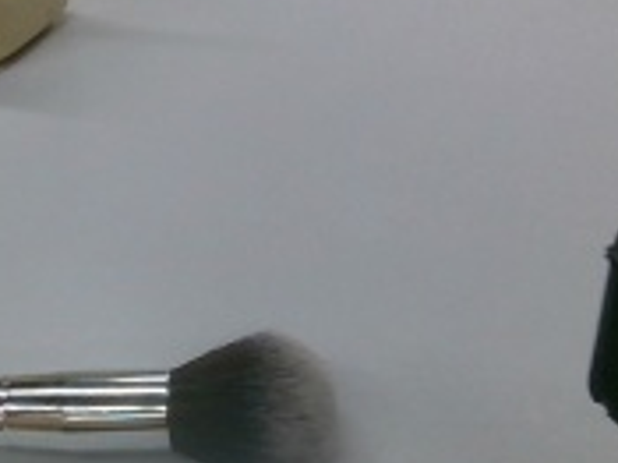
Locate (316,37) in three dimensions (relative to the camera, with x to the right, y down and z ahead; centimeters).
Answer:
(0.2, -9.0, 36.1)

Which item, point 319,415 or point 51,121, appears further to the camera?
point 51,121

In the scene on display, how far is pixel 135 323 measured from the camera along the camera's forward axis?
22.0 centimetres

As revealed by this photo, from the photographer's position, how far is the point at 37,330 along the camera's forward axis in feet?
0.71

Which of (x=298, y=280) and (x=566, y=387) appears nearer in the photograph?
(x=566, y=387)

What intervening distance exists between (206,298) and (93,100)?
5.27 inches

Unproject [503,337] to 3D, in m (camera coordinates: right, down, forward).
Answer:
(0.050, 0.028, 0.219)

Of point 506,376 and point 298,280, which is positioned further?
point 298,280

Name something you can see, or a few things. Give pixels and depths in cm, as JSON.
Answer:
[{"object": "makeup brush", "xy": [107, 411], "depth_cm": 17.9}]

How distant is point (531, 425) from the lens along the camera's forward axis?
198mm

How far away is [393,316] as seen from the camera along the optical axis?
225 millimetres

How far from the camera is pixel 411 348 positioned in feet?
0.71

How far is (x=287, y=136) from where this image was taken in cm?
29.6

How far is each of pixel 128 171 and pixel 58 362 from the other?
0.09 metres

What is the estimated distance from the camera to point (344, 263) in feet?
0.79

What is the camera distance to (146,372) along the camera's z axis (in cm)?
18.7

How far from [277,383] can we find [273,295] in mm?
59

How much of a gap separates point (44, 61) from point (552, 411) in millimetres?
265
